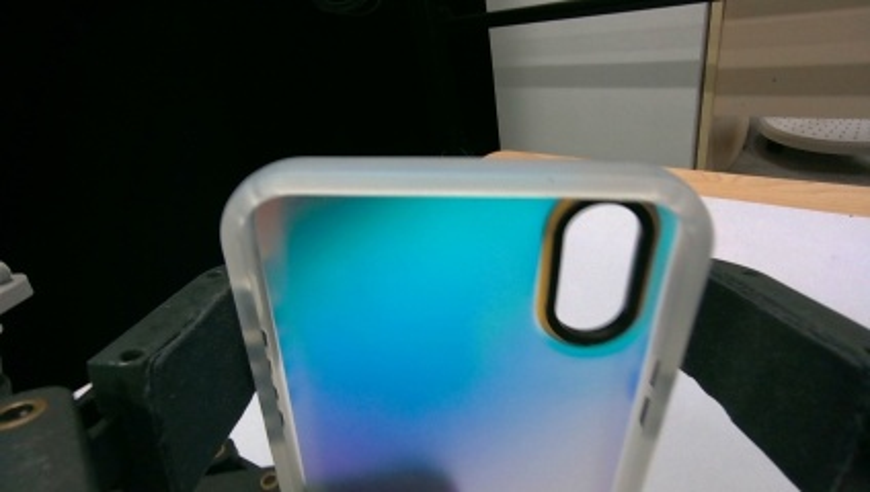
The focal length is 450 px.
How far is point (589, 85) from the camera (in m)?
1.468
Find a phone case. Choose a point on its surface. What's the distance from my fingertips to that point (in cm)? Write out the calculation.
Where the fingertips would meet: at (469, 271), depth ≈ 11.2 cm
Phone case: at (436, 388), depth ≈ 7.6 cm
Forward = object depth - fingertip depth = 7.6 - 11.2 = -3.6 cm
Right of the fingertips ≈ -0.8 cm
Down from the fingertips ≈ 1.8 cm
Total distance = √(forward² + right² + down²) = √((-3.6)² + (-0.8)² + 1.8²) = 4.1 cm
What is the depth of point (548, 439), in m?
0.081
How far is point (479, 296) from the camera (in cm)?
6.8
